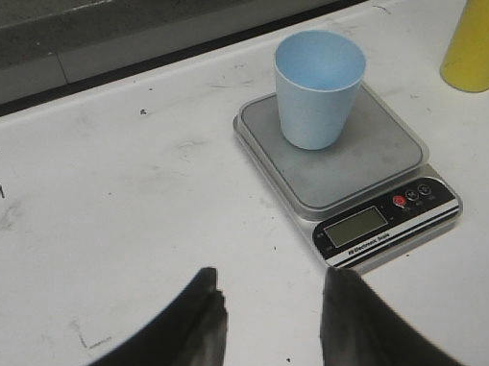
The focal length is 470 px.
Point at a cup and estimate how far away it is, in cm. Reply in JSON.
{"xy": [320, 65], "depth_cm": 42.2}
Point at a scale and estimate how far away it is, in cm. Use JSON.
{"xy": [365, 198], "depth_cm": 42.2}
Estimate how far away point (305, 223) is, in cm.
40.9
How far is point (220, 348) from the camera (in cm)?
11.4
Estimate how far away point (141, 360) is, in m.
0.08
